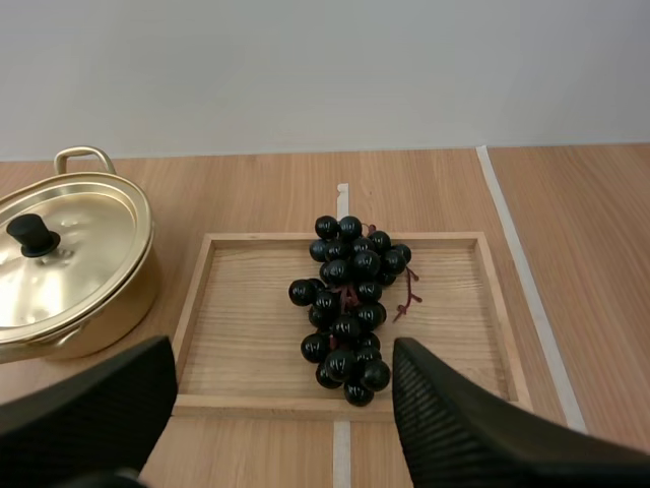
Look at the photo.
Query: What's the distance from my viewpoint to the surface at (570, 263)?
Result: 355 millimetres
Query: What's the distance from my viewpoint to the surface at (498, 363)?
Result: 295 millimetres
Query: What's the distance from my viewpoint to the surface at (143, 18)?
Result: 358 millimetres
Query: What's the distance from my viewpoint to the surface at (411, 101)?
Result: 418 millimetres
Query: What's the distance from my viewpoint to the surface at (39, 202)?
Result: 338 millimetres
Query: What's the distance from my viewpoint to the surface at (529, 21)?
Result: 351 millimetres
